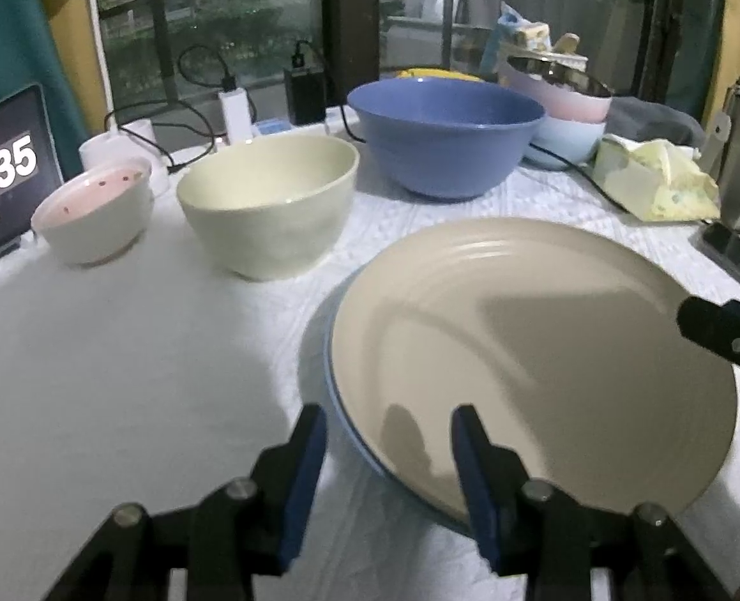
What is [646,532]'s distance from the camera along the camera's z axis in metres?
0.052

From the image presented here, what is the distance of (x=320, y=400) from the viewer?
7.30 inches

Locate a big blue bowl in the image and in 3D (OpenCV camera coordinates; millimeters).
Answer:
[444, 136], at (49, -110, 245)

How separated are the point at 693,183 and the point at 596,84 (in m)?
0.148

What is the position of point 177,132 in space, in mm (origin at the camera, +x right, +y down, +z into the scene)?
(-258, -227, 446)

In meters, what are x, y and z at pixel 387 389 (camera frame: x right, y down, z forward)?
(0.007, 0.037, 0.162)

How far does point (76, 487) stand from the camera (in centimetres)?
13.9

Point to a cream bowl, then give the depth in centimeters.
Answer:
(266, 205), 19.5 centimeters

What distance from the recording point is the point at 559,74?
1.129 feet

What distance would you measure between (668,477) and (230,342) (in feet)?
0.747

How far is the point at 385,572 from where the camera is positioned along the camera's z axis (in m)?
0.123

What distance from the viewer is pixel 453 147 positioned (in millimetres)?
252

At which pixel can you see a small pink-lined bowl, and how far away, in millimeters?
(93,220), 236 millimeters

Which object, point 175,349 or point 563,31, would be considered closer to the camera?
point 175,349

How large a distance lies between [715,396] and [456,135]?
21.8 cm

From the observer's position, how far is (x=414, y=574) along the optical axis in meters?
0.122

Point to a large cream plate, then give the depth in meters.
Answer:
[548, 353], 0.172 meters

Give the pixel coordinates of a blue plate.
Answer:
(332, 391)

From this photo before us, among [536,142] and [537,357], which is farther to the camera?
[536,142]

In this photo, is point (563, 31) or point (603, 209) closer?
point (603, 209)

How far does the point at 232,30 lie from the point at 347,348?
0.565m

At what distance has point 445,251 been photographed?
21.1 cm
